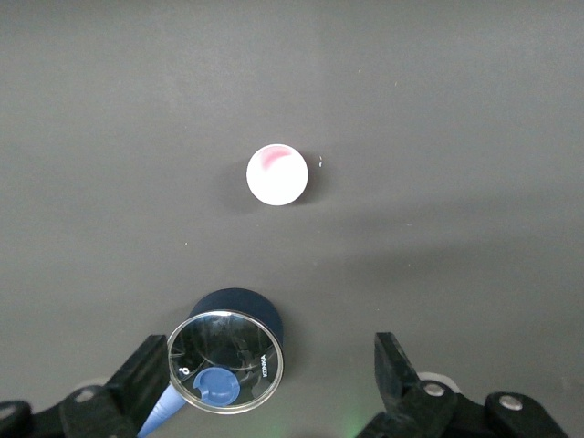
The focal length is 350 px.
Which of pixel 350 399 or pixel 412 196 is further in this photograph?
pixel 350 399

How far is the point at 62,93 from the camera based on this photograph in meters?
0.49

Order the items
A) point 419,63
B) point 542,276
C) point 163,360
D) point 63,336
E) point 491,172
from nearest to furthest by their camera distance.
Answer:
point 163,360, point 419,63, point 491,172, point 542,276, point 63,336

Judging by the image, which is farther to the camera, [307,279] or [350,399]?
[350,399]

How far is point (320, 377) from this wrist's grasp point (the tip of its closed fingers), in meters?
0.49

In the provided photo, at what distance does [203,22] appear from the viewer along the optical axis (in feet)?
1.54

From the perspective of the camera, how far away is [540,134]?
1.645ft

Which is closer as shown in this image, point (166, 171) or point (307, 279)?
point (166, 171)

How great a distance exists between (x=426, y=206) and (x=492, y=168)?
108 millimetres

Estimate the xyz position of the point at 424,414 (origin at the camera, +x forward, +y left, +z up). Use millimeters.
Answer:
(93, -34, -51)

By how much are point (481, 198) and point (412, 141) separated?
13.7cm

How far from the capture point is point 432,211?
0.53m

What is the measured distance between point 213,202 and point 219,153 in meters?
0.07

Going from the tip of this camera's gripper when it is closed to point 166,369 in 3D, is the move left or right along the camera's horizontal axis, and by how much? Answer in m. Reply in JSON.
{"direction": "left", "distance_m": 0.045}

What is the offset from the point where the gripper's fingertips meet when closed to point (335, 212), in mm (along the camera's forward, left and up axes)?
(371, -71, 78)

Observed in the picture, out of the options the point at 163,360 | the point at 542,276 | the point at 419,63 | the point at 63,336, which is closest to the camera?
the point at 163,360

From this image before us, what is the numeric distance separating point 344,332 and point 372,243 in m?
0.16

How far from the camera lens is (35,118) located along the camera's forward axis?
1.654 ft

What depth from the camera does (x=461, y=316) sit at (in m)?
0.58

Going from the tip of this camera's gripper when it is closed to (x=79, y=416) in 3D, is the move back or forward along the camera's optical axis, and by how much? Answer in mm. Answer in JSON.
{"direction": "back", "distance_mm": 70}

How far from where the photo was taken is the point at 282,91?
1.613ft

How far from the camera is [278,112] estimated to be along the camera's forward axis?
49.9cm

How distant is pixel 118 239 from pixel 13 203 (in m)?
0.17

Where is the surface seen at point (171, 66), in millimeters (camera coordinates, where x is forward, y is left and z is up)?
(485, 171, 216)

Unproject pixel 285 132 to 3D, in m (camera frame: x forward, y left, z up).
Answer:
(0.506, 0.014, 0.129)

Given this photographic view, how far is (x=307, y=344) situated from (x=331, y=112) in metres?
0.37

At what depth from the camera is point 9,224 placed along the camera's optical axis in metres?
0.55
